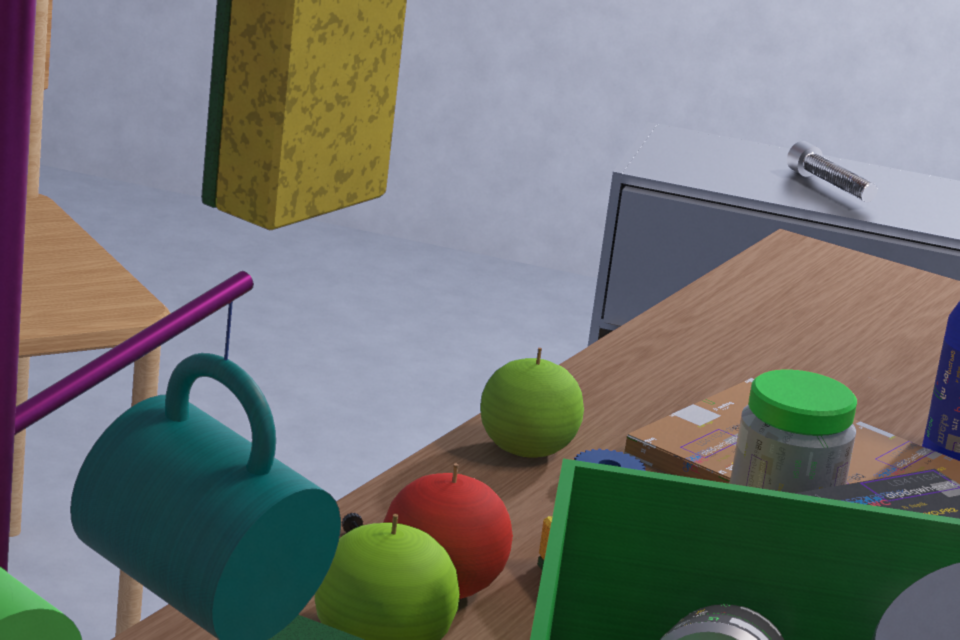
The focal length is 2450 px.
true distance the mug at [207, 508] to pixel [75, 76] = 11ft.
estimated depth of the mug at [207, 508] = 3ft.
pixel [822, 494] depth value = 4ft.
sensor-to-pixel [473, 198] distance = 14ft.
pixel [947, 435] depth value = 5ft.
